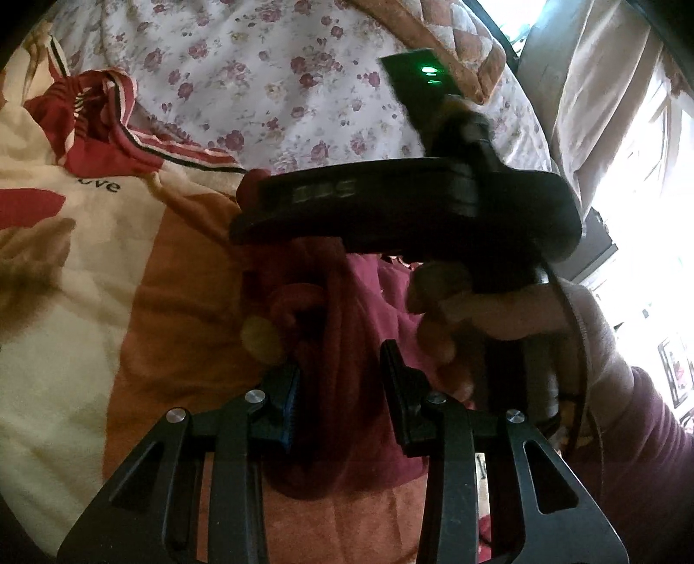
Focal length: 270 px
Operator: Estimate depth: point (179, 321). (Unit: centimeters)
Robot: About 13.1 cm
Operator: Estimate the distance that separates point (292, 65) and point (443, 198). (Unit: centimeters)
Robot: About 32.3 cm
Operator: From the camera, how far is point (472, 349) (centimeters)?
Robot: About 10.9 cm
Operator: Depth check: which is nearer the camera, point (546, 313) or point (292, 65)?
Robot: Point (546, 313)
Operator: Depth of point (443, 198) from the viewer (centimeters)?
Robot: About 7.5 cm
